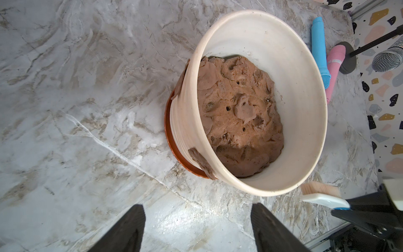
### Say whether the arm needs to shift left or right to align with the cream ribbed ceramic pot near (x=294, y=87).
right

### Is the cream ribbed ceramic pot near (x=294, y=87) still farther away than 0.1m along the line the tool tip is pointing? (Y/N)
Y

### In the wrist camera image, does the gripper need to move up or down to point straight at the cream ribbed ceramic pot near (x=294, y=87)?
up

